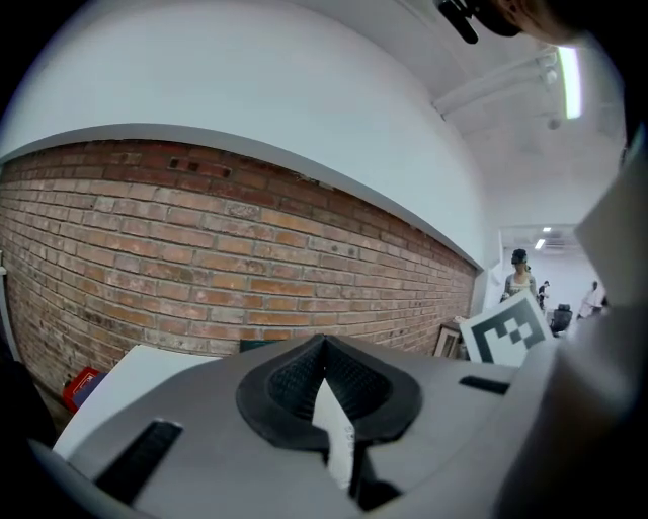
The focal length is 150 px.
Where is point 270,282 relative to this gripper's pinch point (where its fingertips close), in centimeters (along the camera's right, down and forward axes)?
(-19.4, 2.5, 40.2)

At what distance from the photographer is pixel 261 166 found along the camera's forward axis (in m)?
0.475

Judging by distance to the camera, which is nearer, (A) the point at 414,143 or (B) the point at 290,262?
(B) the point at 290,262

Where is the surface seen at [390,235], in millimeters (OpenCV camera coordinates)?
(356, -131, 782)

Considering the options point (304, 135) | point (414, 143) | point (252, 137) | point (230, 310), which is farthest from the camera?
point (414, 143)

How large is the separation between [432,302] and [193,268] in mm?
1504

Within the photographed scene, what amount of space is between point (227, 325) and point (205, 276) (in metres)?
0.182

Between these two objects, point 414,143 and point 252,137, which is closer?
point 252,137

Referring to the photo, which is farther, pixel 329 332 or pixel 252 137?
pixel 329 332

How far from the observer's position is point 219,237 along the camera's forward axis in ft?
1.414

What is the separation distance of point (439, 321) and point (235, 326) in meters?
1.629

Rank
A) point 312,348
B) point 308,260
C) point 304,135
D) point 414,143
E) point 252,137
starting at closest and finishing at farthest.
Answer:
point 312,348 < point 252,137 < point 304,135 < point 308,260 < point 414,143

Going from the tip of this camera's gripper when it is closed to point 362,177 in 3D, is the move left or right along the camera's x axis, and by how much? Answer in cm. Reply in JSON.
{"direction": "right", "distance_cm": 13.0}

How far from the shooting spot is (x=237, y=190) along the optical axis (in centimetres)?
44.7

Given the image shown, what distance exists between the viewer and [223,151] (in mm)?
408

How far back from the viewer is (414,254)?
0.901 metres

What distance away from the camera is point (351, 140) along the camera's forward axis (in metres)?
0.476

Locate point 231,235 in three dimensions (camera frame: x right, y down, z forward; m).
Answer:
(-0.302, -0.079, 0.448)

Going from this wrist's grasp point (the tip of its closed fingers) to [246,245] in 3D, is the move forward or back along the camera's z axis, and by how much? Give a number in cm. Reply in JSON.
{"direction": "forward", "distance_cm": 36.2}

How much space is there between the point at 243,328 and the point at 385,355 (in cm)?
53.8

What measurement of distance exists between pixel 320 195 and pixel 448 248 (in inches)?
51.45

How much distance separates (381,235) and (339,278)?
1.056 ft

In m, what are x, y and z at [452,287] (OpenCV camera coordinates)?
(1.315, 0.284, 1.292)

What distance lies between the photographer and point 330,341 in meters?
0.098

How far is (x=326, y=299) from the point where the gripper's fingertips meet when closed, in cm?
51.7

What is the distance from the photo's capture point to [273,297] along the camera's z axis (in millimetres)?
517

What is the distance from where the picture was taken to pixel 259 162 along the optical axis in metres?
0.470
